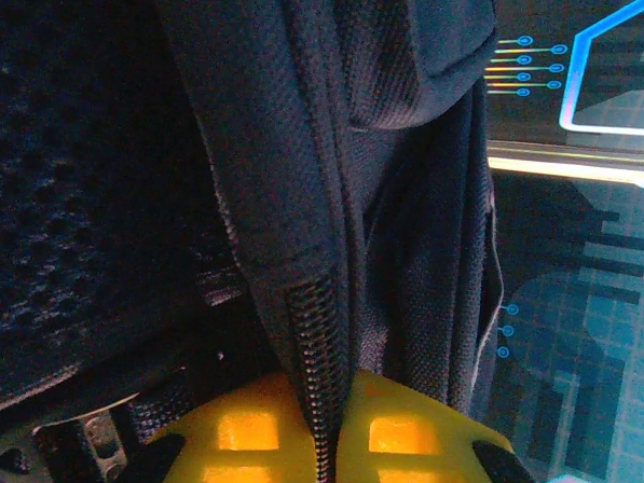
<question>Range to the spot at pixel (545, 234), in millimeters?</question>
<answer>Approximately 726 mm.</answer>
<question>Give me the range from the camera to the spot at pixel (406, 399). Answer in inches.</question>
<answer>3.0 in, roughly.</answer>
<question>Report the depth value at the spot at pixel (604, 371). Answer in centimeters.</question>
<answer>The camera is 64.2 cm from the spot at pixel (604, 371).</answer>
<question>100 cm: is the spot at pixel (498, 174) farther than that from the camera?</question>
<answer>No</answer>
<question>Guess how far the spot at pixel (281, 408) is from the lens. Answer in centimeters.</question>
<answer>The depth is 7.2 cm.</answer>
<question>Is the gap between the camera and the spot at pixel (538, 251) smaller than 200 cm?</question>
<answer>Yes</answer>
